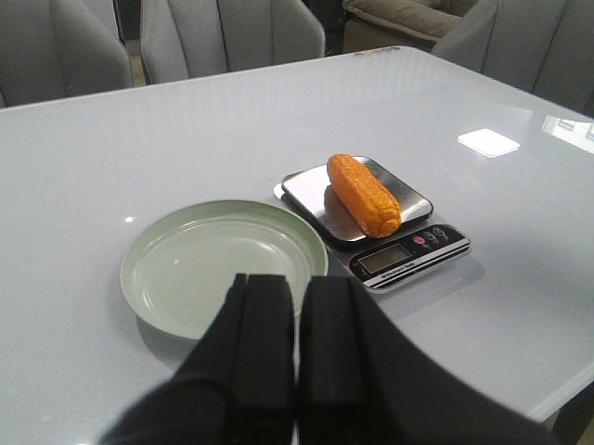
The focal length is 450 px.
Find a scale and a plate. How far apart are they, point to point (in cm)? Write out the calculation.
Scale: at (384, 263), depth: about 45.6 cm
Plate: at (180, 266), depth: about 46.2 cm
Difference in the image plane: about 20.6 cm
Depth difference = 46.2 - 45.6 = 0.6 cm
Distance = sqrt(difference in the image plane^2 + depth difference^2) = sqrt(20.6^2 + 0.6^2) = 20.6 cm
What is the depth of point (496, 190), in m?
0.617
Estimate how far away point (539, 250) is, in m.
0.519
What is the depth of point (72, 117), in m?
0.747
